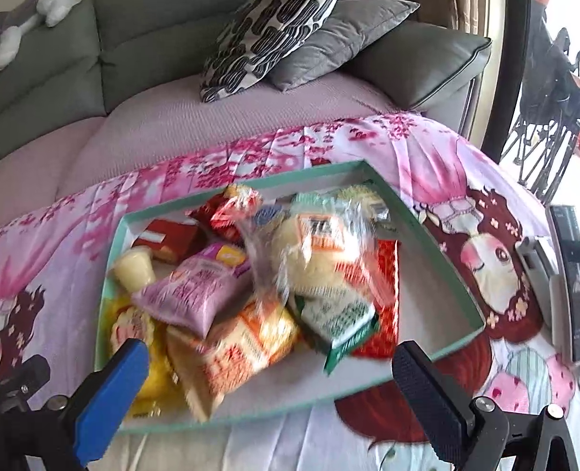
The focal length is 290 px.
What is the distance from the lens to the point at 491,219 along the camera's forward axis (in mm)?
287

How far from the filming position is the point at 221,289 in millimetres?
200

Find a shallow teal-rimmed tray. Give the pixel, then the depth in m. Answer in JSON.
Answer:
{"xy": [434, 247], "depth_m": 0.235}

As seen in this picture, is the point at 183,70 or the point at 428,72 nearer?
the point at 428,72

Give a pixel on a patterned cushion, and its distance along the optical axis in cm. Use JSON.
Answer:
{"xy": [273, 24], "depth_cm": 46.0}

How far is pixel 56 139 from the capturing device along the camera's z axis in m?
0.668

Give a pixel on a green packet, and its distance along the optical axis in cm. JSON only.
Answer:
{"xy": [339, 324], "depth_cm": 18.2}

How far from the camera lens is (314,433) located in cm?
16.1

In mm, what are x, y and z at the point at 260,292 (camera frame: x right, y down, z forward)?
(-18, 36, 181)

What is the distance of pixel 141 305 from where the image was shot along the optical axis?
0.610 ft

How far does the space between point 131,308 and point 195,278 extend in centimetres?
5.6

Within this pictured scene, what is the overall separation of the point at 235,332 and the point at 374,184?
0.229m

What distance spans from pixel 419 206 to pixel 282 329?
219 millimetres

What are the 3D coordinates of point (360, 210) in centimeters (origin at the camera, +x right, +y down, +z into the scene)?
(5.3, -1.9, 21.6)

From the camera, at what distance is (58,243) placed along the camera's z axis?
0.312m

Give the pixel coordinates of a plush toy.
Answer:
[24, 15]

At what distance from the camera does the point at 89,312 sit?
23.6cm

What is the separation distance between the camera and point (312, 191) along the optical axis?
1.104 ft

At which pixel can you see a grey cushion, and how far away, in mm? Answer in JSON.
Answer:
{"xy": [344, 33], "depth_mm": 524}

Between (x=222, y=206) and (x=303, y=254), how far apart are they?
0.102 metres

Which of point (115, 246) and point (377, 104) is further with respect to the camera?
point (377, 104)

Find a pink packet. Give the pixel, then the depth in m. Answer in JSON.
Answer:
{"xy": [192, 295], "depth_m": 0.184}

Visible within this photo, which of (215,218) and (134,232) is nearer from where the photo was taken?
(215,218)
